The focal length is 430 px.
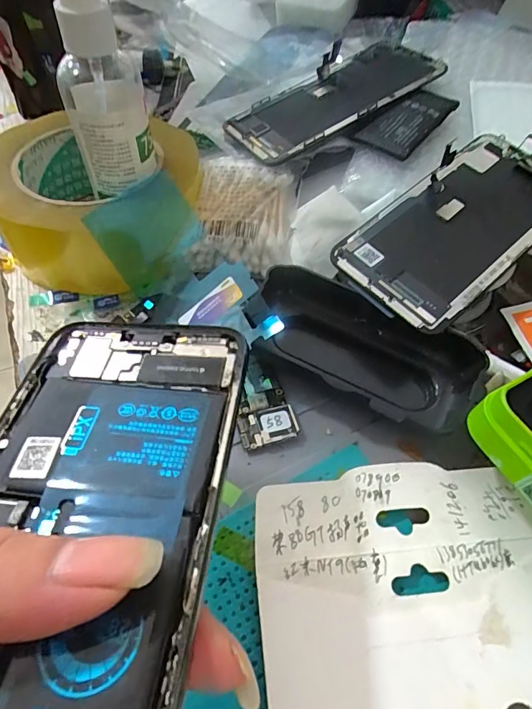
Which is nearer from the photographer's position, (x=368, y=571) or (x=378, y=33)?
(x=368, y=571)

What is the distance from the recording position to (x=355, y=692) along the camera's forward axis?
138 mm

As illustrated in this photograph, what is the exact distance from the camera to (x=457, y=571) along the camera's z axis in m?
0.16

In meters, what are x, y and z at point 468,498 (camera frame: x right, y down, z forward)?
(0.083, 0.059, 0.178)

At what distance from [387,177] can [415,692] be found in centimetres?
24.7

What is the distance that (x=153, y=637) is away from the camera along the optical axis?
0.295 ft

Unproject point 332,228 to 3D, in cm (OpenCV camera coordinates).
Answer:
(3.8, -7.2, 24.6)

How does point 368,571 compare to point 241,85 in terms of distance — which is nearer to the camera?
point 368,571

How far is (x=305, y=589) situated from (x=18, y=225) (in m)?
0.21

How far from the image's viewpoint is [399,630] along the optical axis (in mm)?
148

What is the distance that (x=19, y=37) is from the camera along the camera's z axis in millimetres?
255

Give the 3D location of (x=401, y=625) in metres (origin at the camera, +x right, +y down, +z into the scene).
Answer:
(0.047, 0.094, 0.149)

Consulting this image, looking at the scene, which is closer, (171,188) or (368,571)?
(368,571)

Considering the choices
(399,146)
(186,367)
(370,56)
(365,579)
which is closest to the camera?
(186,367)

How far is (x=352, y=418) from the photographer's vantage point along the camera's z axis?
0.21m

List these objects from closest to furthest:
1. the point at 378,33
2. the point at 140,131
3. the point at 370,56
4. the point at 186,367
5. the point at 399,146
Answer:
the point at 186,367 → the point at 140,131 → the point at 399,146 → the point at 370,56 → the point at 378,33

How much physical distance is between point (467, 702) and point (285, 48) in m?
0.42

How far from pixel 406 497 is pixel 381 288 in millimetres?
97

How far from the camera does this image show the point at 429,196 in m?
0.24

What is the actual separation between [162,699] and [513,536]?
14.9 cm

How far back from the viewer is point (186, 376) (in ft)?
0.44

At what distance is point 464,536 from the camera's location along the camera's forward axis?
6.69 inches

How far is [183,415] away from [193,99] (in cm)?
30.9
